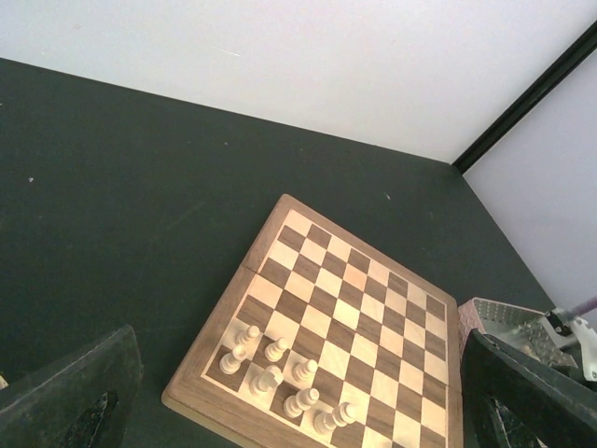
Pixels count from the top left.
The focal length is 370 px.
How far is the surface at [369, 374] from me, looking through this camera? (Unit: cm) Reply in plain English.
Roughly 36.8cm from the viewpoint.
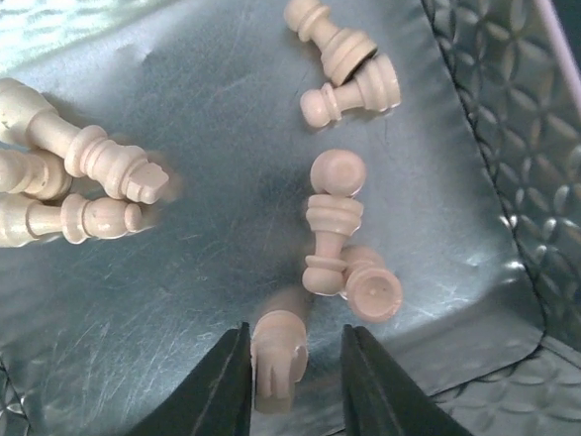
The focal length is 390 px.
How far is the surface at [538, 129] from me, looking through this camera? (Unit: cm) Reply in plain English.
Roughly 9.4cm from the viewpoint.
